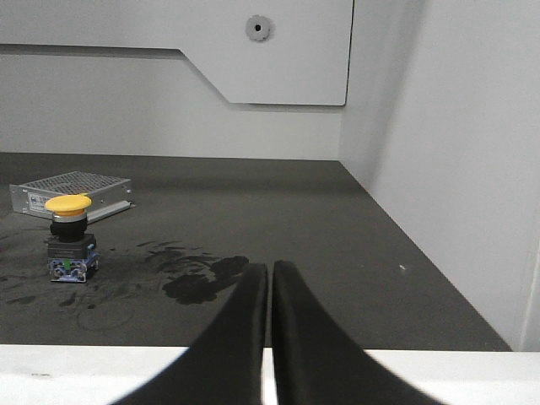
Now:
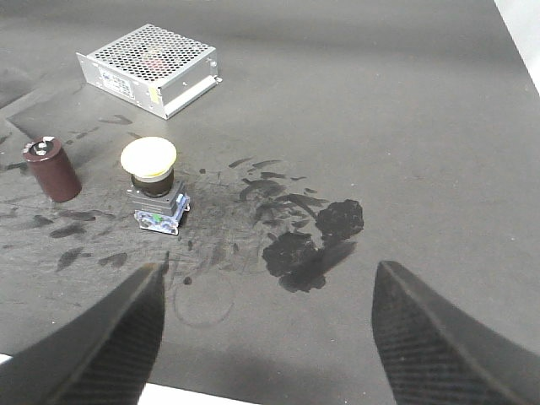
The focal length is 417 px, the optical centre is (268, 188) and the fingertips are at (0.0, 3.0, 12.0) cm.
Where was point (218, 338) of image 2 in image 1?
[116, 334]
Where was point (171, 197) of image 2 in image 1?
[83, 242]
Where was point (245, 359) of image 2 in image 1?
[141, 343]
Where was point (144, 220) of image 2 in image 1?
[56, 271]
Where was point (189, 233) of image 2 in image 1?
[96, 281]
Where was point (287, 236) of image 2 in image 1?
[185, 277]
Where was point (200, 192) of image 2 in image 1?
[109, 260]
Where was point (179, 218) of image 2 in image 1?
[88, 266]
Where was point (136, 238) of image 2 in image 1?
[45, 287]
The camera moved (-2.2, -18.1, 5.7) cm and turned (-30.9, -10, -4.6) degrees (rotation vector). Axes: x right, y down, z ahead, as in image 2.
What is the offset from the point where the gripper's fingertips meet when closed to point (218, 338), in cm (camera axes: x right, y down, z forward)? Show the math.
Same point in image 1: (116, 334)
Lens distortion: small
With the camera's turn undone = (116, 334) rotated by (30.9, 10, 4.6) degrees = (197, 92)
Disparity in y = 92 - 338 = -246 px
Pixels from centre = 92 - 188 = -96 px
Depth = (focal length * move down - pixels from centre * move ahead) / disparity = (417 * (-18.1) - (-96) * 5.7) / (-246) = (-7547.7 - (-547.2)) / (-246) = -7000.5 / (-246) = 28.5 cm
Right of the camera = (x - centre x) * depth / focal length = (218 - 268) * 28.5 / 417 = -3.4 cm
Down from the camera = (y - centre y) * depth / focal length = (338 - 188) * 28.5 / 417 = 10.3 cm
Offset = (right, down, depth) - fingertips = (-3.4, 10.3, 28.5) - (0.0, 3.0, 12.0) = (-3.4, 7.3, 16.5) cm
If I closed now, would that point be between the fingertips? no
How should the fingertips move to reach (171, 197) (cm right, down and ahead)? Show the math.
Same point in image 1: (83, 242)
Lens distortion: small
With the camera's turn undone = (83, 242) rotated by (30.9, 10, 4.6) degrees = (160, -3)
Disparity in y = -3 - 197 = -200 px
Pixels from centre = -3 - 188 = -191 px
Depth = (focal length * move down - pixels from centre * move ahead) / disparity = (417 * (-18.1) - (-191) * 5.7) / (-200) = (-7547.7 - (-1088.7)) / (-200) = -6459 / (-200) = 32.3 cm
Right of the camera = (x - centre x) * depth / focal length = (171 - 268) * 32.3 / 417 = -7.5 cm
Down from the camera = (y - centre y) * depth / focal length = (197 - 188) * 32.3 / 417 = 0.7 cm
Offset = (right, down, depth) - fingertips = (-7.5, 0.7, 32.3) - (0.0, 3.0, 12.0) = (-7.5, -2.3, 20.3) cm
If I closed now, would that point be between the fingertips? no
